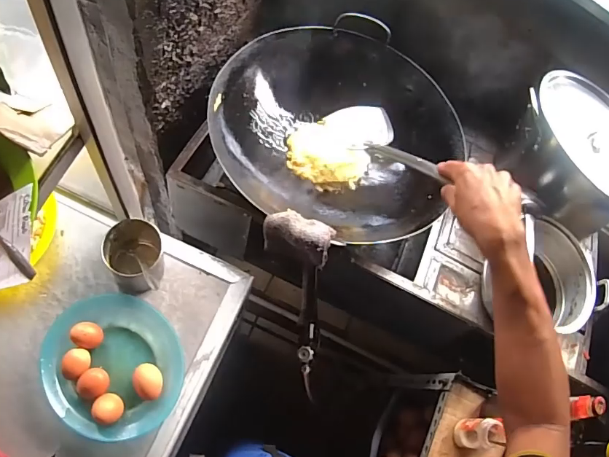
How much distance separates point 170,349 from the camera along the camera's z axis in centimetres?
61.6

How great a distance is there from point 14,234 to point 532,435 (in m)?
0.524

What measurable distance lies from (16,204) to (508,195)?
0.500 meters

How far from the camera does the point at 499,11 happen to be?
0.738m

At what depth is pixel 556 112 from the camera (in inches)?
29.43

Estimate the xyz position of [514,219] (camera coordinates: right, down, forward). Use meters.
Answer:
(0.214, -0.011, 0.420)

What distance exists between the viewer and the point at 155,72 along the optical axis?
25.29 inches

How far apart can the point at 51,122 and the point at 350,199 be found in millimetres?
547

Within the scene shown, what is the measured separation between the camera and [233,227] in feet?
2.741

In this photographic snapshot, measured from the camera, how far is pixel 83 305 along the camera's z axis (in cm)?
62.9

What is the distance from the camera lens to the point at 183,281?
2.265ft

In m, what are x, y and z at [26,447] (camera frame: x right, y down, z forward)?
(-0.423, 0.339, 0.533)

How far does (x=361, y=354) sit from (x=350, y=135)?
0.869 metres

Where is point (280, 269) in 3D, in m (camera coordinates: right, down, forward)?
(-0.049, 0.084, 0.924)

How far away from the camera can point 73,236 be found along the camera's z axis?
0.676 metres

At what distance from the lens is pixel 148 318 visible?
0.631m
